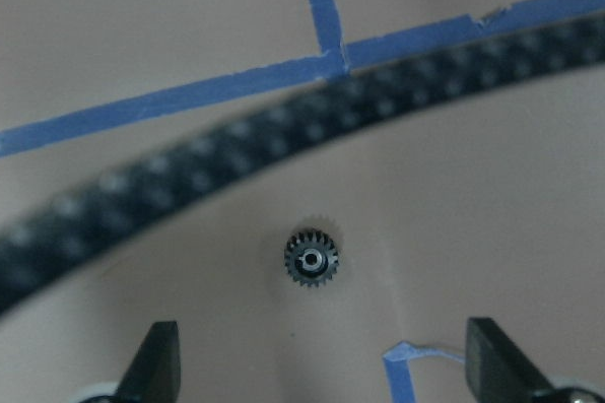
In the wrist camera view, aligning the jaws with the small black toothed bearing gear seen at [311, 250] takes a move of 0.1 inches to the left and 0.7 inches up.
Depth-wise, along the approach, the small black toothed bearing gear seen at [311, 250] lies in front of the fingers by 1.2 inches.
